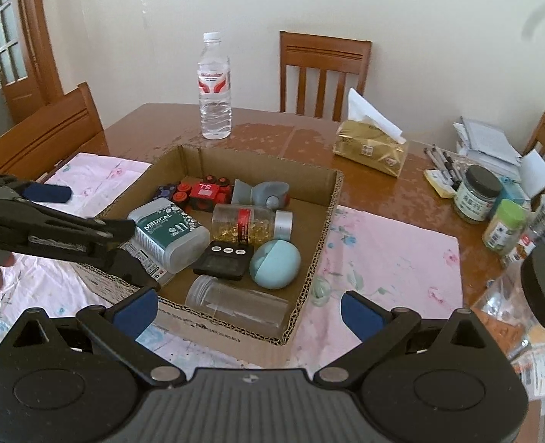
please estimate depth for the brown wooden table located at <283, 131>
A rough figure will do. Approximately 59 centimeters.
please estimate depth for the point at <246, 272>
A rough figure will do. Approximately 31 centimeters.
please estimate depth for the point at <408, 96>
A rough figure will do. Approximately 107 centimeters.
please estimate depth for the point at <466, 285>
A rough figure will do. Approximately 32 centimeters.
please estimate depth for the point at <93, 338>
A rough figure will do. Approximately 6 centimeters.
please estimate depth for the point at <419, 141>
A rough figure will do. Approximately 119 centimeters.
